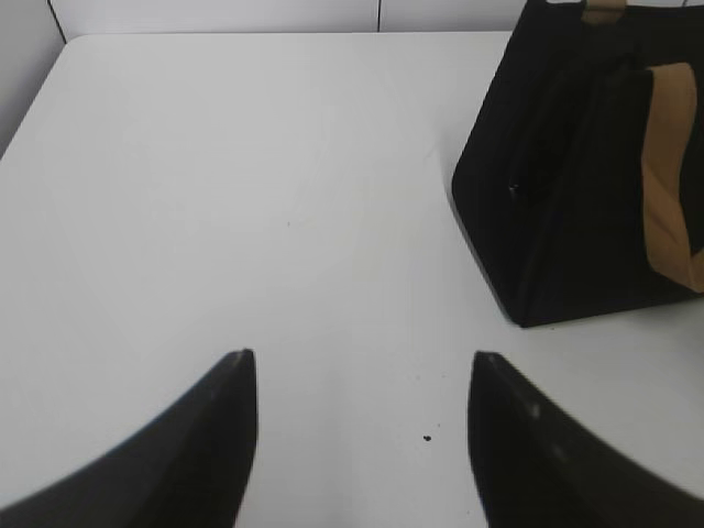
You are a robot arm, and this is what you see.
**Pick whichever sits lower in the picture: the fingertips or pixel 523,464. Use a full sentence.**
In the picture, pixel 523,464 appears lower than the fingertips.

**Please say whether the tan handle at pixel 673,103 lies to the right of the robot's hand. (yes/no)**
yes

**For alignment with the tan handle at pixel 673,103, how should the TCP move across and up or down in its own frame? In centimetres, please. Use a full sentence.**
The sideways and vertical offset from the gripper's axis to the tan handle at pixel 673,103 is 18 cm to the right and 4 cm up.

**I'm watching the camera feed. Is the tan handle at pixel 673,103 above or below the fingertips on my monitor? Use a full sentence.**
In the image, the tan handle at pixel 673,103 is above the fingertips.

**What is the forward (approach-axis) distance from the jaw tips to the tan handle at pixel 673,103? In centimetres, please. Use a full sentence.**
Along the gripper's pointing direction, the tan handle at pixel 673,103 lies ahead of the fingertips by 22 cm.

